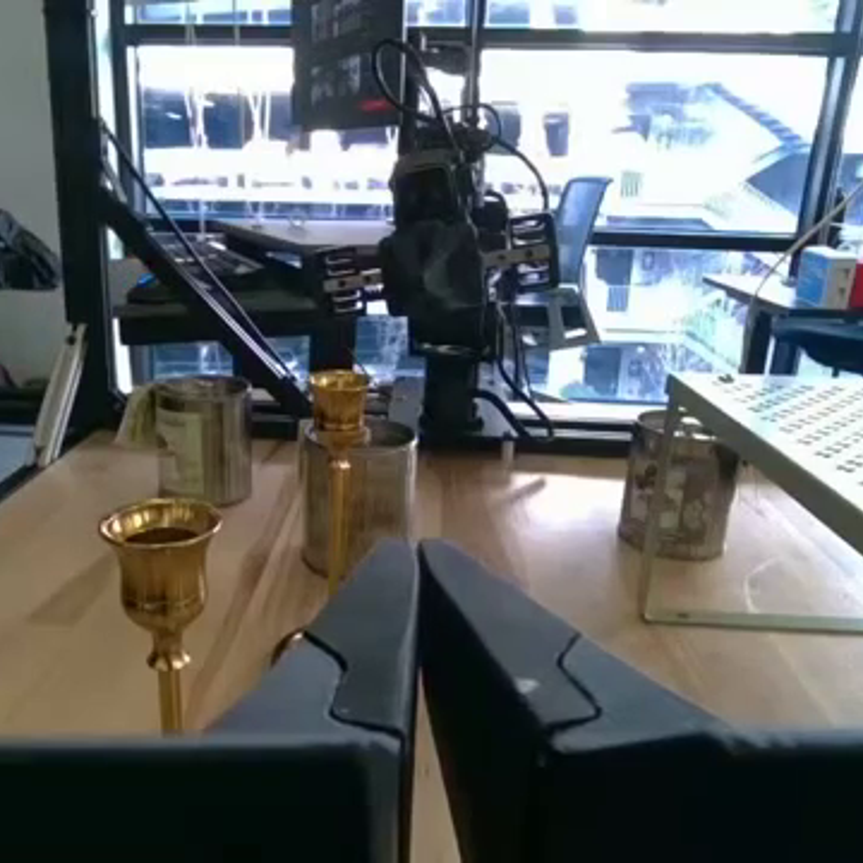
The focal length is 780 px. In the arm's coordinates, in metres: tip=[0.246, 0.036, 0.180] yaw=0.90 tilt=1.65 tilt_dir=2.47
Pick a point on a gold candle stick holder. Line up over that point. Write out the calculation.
Gold candle stick holder: pixel (159, 530)
Going straight down, the gripper lands: below the picture
Gap right in the picture ~ -0.065 m
Gap up in the picture ~ 0.101 m
Picture right, in the arm's axes = (cos(yaw), sin(yaw)) = (cos(0.90), sin(0.90)) = (0.622, 0.783)
Picture up, in the arm's axes = (-sin(yaw), cos(yaw)) = (-0.783, 0.622)
Move = gap right * picture right + gap up * picture up = -0.065 * (0.622, 0.783) + 0.101 * (-0.783, 0.622) = (-0.120, 0.012) m
New position = tip + move = (0.246, 0.036) + (-0.120, 0.012) = (0.126, 0.048) m
Length of the move = sqrt((-0.120)**2 + 0.012**2) = 0.121 m
Lined up to begin with (within 0.02 m)? 0.121 >= 0.02, so no
